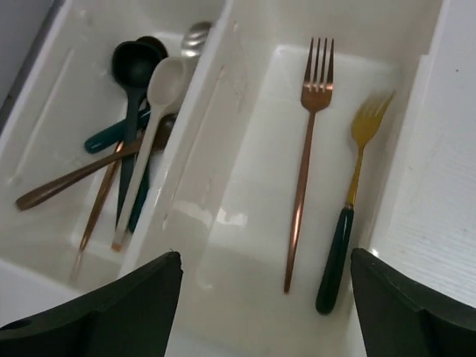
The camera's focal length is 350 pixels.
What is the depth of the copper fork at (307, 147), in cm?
30.4
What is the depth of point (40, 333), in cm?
6.6
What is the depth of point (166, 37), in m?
0.356
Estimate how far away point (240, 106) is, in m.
0.292
